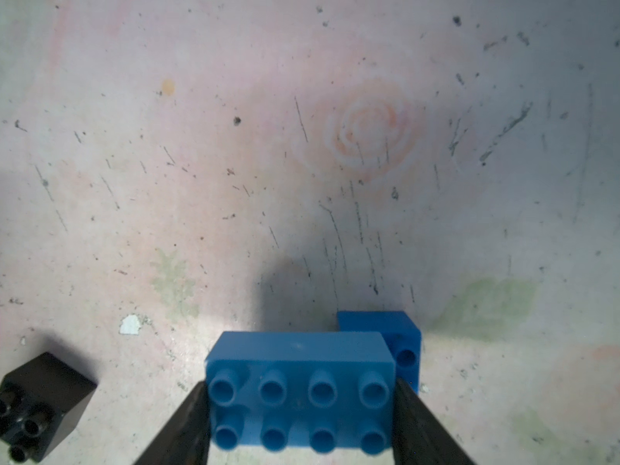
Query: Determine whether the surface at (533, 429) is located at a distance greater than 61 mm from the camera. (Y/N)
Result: Y.
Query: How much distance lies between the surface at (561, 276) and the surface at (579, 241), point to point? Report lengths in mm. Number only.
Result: 16
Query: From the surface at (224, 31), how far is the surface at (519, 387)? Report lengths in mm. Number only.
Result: 203
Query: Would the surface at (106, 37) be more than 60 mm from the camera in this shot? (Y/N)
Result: Y.
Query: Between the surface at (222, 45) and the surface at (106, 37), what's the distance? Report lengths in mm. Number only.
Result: 53
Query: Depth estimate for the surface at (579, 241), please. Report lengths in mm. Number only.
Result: 121
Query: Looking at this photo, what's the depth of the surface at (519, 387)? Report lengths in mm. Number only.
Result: 128
